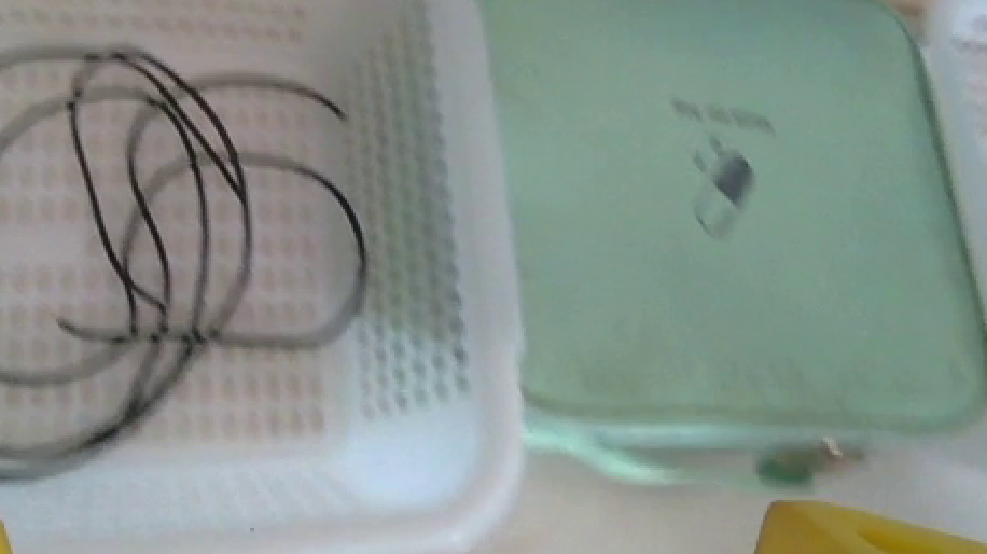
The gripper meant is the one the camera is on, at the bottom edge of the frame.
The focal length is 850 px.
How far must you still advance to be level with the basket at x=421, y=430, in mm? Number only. 186
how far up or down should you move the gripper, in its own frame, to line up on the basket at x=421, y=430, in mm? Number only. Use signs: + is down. 132
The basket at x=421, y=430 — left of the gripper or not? no
